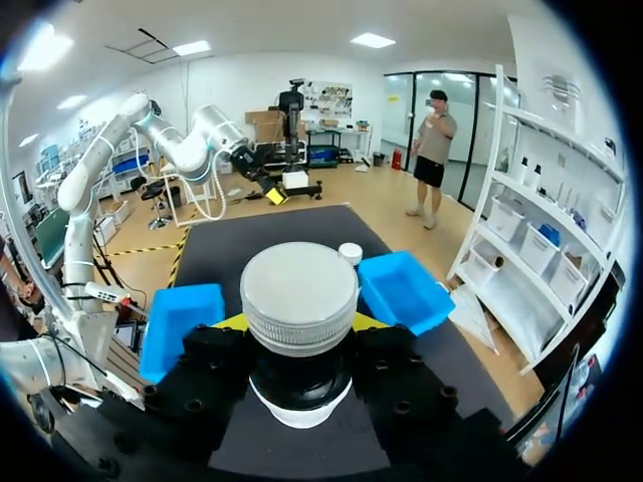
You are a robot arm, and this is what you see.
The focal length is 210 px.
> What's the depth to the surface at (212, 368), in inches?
It's 2.4 inches away.
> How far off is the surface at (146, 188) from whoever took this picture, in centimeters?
About 218.3 centimeters.
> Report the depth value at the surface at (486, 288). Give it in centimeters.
Roughly 117.7 centimeters.
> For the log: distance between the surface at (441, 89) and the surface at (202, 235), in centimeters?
The distance is about 428.4 centimeters.
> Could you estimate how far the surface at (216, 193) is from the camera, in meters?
2.996 meters.
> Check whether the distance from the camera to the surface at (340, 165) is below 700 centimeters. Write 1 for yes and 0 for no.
1
